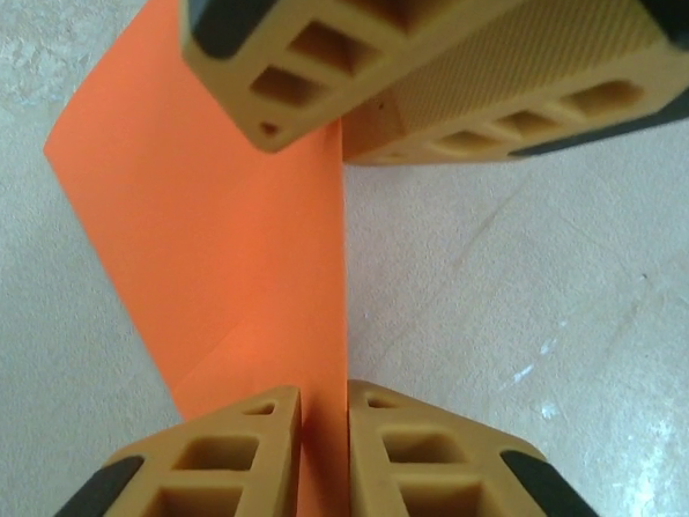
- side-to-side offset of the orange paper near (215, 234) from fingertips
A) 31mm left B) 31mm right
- A
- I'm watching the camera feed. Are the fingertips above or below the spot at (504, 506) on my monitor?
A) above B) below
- A
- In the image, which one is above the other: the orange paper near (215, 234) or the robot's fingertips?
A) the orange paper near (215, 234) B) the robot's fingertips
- A
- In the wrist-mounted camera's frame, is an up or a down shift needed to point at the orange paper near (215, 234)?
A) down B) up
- B
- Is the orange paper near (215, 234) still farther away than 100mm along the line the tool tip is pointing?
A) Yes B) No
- B
